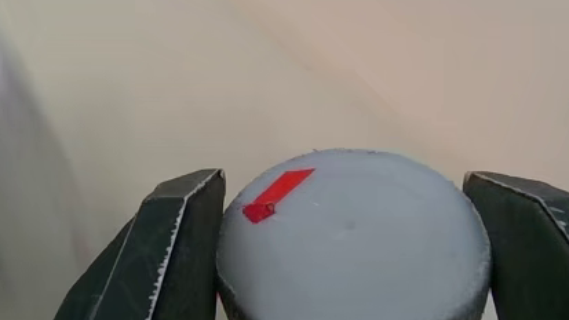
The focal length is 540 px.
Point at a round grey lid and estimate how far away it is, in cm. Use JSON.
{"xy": [353, 254], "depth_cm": 8.5}
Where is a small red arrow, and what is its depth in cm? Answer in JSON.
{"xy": [258, 211], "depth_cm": 9.4}
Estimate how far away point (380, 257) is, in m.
0.084
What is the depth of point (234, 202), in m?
0.097
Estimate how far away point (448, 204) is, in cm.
9.3
